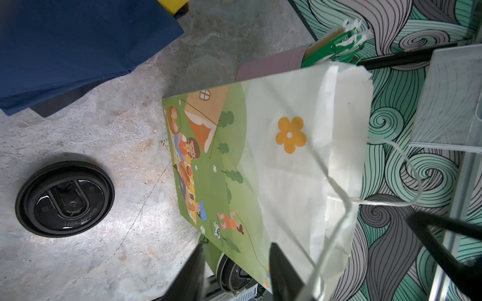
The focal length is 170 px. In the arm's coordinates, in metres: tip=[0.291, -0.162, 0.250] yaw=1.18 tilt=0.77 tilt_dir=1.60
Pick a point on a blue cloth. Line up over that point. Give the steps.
Blue cloth: pixel (69, 44)
Where the gripper would land: (134, 167)
Error right in the picture ≈ -0.056 m
Error up in the picture ≈ 0.134 m
Picture right, in the arm's axes = (cos(yaw), sin(yaw)) = (cos(1.18), sin(1.18)) = (0.381, 0.925)
Picture up, in the arm's axes = (-sin(yaw), cos(yaw)) = (-0.925, 0.381)
Move = error right × picture right + error up × picture up = -0.056 × (0.381, 0.925) + 0.134 × (-0.925, 0.381) = (-0.145, -0.001) m
New position = tip + move = (0.291, -0.162) + (-0.145, -0.001) = (0.146, -0.163) m
Distance to move = √((-0.145)² + (-0.001)²) = 0.145 m
Lined up before the move (within 0.02 m)? 0.145 ≥ 0.02, so no
